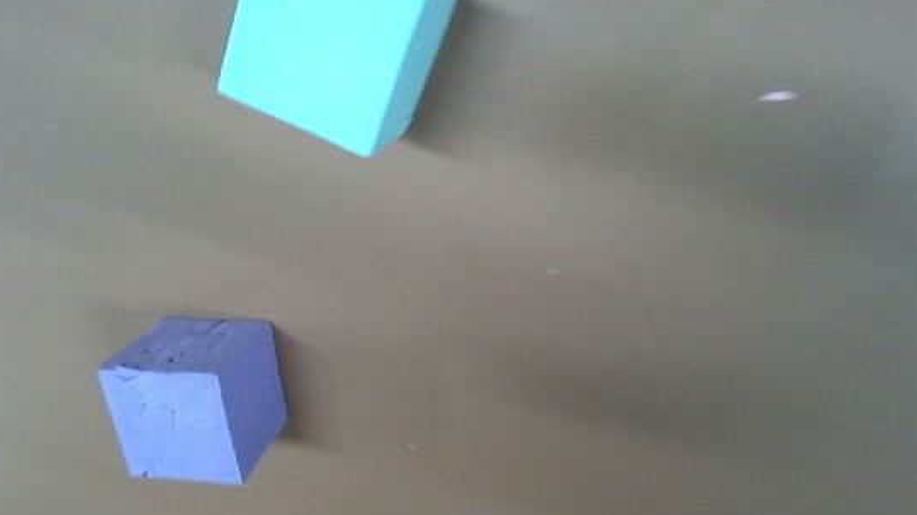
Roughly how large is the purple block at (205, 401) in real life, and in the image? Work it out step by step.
Physical span ≈ 8.5 cm
Edges: (106, 401), (284, 401)
Span in pixels = 284 - 106 = 178 px
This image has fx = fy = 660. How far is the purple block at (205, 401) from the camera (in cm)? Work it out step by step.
Distance from the camera = focal length × physical span / span in pixels = 660 × 8.5 / 178 = 31.5 cm
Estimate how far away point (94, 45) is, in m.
0.296
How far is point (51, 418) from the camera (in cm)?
40.2
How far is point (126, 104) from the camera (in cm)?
30.5
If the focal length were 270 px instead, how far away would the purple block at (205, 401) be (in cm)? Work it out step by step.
Distance from the camera = focal length × physical span / span in pixels = 270 × 8.5 / 178 = 12.9 cm
